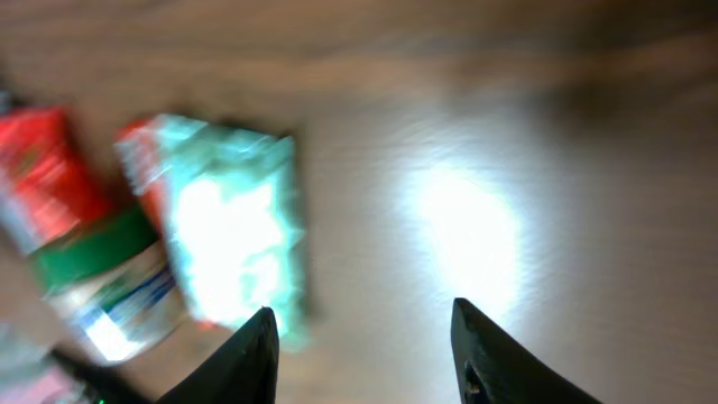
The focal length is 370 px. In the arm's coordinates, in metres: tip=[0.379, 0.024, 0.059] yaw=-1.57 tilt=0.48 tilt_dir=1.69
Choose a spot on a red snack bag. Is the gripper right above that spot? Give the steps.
Red snack bag: at (58, 200)
Where the gripper would land: (432, 218)
Error right in the image ≈ -0.257 m
Error up in the image ≈ -0.044 m, ignoring height (the point only appears above the landing spot because of the viewpoint)
Image right, in the arm's axes = (cos(yaw), sin(yaw)) = (cos(-1.57), sin(-1.57)) = (0.001, -1.000)
Image up, in the arm's axes = (-sin(yaw), cos(yaw)) = (1.000, 0.001)
Move = error right × image right + error up × image up = -0.257 × (0.001, -1.000) + (-0.044) × (1.000, 0.001) = (-0.044, 0.257) m
New position = tip + move = (0.379, 0.024) + (-0.044, 0.257) = (0.335, 0.281) m
Length of the move = √((-0.044)² + 0.257²) = 0.261 m
Lined up (within 0.02 m)? 0.261 ≥ 0.02, so no
